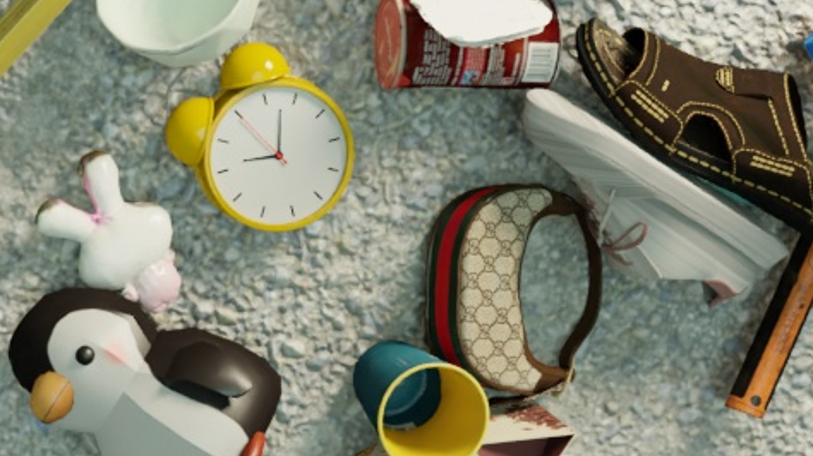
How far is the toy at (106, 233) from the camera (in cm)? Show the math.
Edges: (53, 198), (165, 309)
Physical size parallel to the image plane ≈ 11.2 cm
Size in pixels = √((165 - 53)² + (309 - 198)²) = 158 px
Focal length ≈ 1570 px
Distance from the camera = focal length × physical size / size in pixels = 1570 × 11.2 / 158 = 111.3 cm
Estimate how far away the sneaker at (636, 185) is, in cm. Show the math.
Edges: (526, 92), (783, 259)
Physical size parallel to the image plane ≈ 22.3 cm
Size in pixels = √((783 - 526)² + (259 - 92)²) = 306 px
Distance from the camera = focal length × physical size / size in pixels = 1570 × 22.3 / 306 = 114.4 cm
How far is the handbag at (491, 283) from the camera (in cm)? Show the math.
Edges: (518, 182), (518, 397)
Physical size parallel to the image plane ≈ 16.0 cm
Size in pixels = 397 - 182 = 215 px
Distance from the camera = focal length × physical size / size in pixels = 1570 × 16.0 / 215 = 116.8 cm
